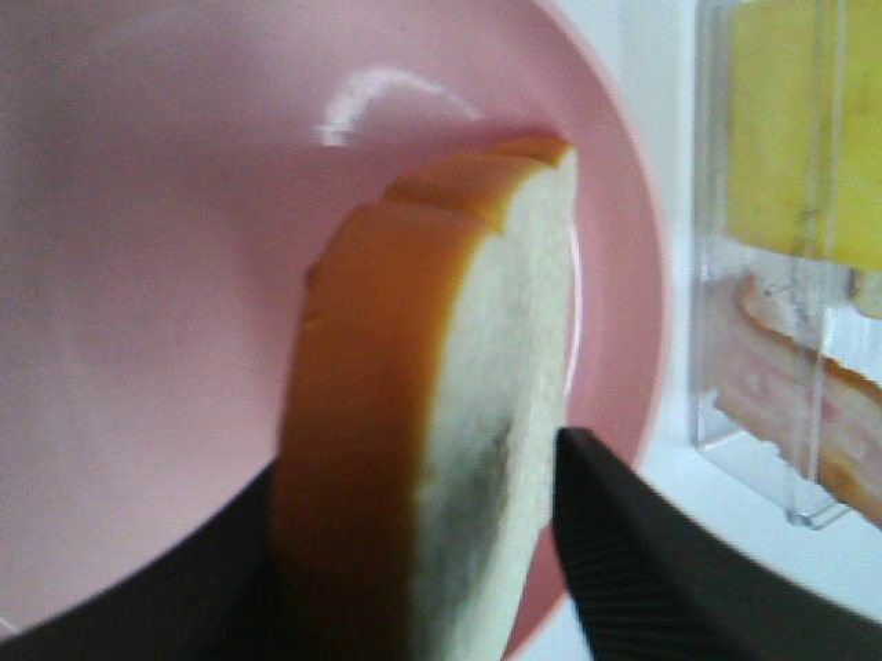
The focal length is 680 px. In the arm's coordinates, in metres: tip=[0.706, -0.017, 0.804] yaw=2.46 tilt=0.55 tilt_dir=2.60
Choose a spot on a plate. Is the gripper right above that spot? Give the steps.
Plate: at (190, 145)
Where the gripper would land: (298, 357)
Error right in the image ≈ -0.022 m
Error up in the image ≈ 0.053 m
Image right, in the arm's axes = (cos(yaw), sin(yaw)) = (cos(2.46), sin(2.46)) = (-0.777, 0.630)
Image up, in the arm's axes = (-sin(yaw), cos(yaw)) = (-0.630, -0.777)
Move = error right × image right + error up × image up = -0.022 × (-0.777, 0.630) + 0.053 × (-0.630, -0.777) = (-0.016, -0.055) m
Target = tip + move = (0.706, -0.017) + (-0.016, -0.055) = (0.690, -0.072) m
Distance to move = √((-0.016)² + (-0.055)²) = 0.057 m
Lined up (within 0.02 m)? 0.057 ≥ 0.02, so no
